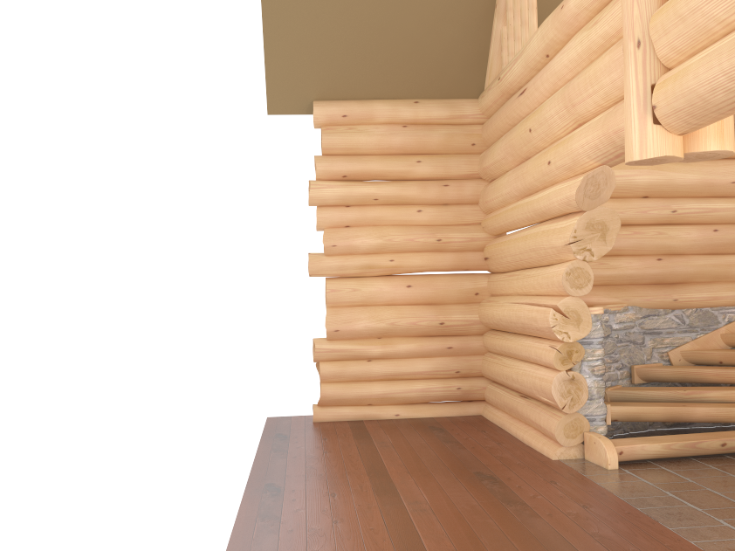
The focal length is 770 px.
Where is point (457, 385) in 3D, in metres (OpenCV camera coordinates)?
(1.25, 1.52, 10.65)

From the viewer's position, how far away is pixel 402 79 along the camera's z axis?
1055 cm

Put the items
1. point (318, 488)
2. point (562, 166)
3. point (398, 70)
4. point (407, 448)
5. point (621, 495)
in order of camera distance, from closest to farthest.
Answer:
point (621, 495), point (318, 488), point (562, 166), point (407, 448), point (398, 70)

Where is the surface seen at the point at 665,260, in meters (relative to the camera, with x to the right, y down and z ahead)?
(3.50, -0.17, 9.02)

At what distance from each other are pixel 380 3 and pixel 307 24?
0.96 metres

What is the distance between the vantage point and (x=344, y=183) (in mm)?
10539

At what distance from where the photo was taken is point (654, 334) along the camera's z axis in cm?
912

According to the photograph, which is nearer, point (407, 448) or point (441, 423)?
point (407, 448)

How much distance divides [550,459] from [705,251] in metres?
3.37

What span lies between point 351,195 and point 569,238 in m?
3.90

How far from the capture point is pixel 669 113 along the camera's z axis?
17.0 feet

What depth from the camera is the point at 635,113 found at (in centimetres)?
549

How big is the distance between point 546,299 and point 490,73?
3.82 metres

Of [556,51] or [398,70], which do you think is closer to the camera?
[556,51]

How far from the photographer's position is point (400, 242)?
34.8ft

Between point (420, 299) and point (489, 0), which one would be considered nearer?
point (489, 0)

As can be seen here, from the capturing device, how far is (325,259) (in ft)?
34.7

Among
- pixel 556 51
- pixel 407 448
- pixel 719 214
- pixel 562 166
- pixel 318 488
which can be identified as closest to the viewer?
pixel 318 488

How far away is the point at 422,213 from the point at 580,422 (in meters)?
4.06

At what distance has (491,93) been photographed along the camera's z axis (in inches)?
395

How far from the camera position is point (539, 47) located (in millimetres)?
8057

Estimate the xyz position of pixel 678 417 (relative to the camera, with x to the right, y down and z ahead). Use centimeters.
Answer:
(320, 146, 787)

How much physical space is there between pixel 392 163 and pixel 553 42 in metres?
3.35
